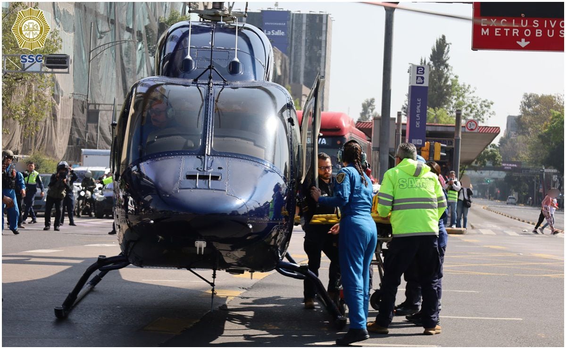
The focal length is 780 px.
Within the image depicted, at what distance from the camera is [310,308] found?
340 inches

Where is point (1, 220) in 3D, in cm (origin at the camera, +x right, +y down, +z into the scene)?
(-324, 53, 899)

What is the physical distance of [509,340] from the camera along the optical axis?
23.1 ft

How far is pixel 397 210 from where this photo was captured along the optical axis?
745cm

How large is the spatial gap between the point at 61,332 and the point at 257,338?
1704 millimetres

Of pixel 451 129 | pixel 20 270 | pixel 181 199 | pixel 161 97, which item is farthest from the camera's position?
pixel 451 129

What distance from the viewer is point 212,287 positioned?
288 inches

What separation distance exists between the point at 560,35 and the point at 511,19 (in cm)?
120

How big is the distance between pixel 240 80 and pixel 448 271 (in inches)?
237

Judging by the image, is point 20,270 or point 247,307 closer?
point 247,307

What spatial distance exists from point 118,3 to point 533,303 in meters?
50.4

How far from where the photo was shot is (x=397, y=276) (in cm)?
734

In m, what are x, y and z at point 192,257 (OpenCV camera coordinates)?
(-0.76, 0.69, 6.50)

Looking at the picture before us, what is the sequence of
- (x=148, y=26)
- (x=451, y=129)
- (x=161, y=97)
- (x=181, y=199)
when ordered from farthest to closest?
(x=148, y=26) → (x=451, y=129) → (x=161, y=97) → (x=181, y=199)

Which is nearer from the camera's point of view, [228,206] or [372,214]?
[228,206]

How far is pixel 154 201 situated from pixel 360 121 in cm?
3194

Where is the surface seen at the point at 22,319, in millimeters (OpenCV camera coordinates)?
(-2437, 1352, 7309)

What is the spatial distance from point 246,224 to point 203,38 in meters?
3.61

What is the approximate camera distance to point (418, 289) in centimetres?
848

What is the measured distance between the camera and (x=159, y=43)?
10070 mm

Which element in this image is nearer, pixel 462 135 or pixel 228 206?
pixel 228 206

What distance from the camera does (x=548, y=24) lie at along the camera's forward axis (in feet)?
51.1

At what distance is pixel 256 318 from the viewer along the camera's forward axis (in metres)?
7.96
